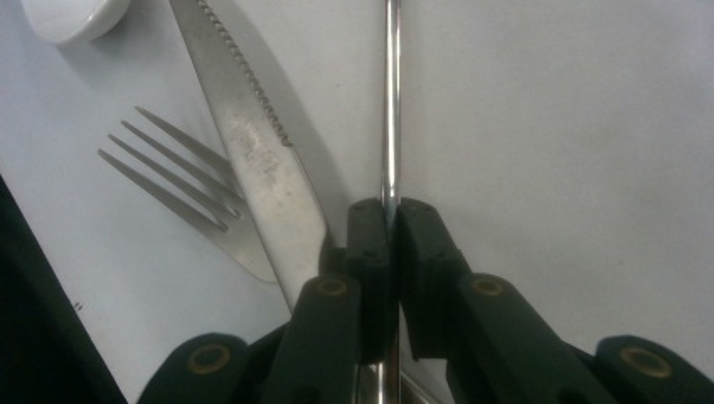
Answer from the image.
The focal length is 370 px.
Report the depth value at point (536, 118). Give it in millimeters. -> 106 millimeters
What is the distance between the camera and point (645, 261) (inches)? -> 4.0 inches
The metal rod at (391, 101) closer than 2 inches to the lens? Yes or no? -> no
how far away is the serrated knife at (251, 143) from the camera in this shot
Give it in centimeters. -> 10.5 centimeters
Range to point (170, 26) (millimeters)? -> 123 millimeters
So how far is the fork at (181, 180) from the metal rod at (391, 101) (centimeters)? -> 7.3 centimeters
